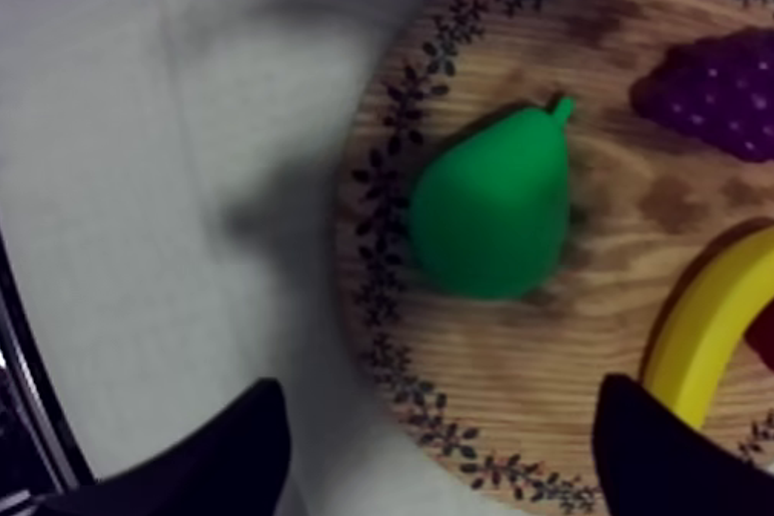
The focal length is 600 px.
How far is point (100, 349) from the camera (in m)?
0.256
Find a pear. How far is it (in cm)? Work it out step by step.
Location: (494, 201)
Opposite edges: (410, 191), (568, 197)
Apparent size = √((568 - 410)² + (197 - 191)²) = 158 px
Physical size ≈ 6.0 cm
Distance = focal length × physical size / apparent size = 600 × 6.0 / 158 = 22.8 cm
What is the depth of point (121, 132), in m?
0.239
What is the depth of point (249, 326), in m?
0.263
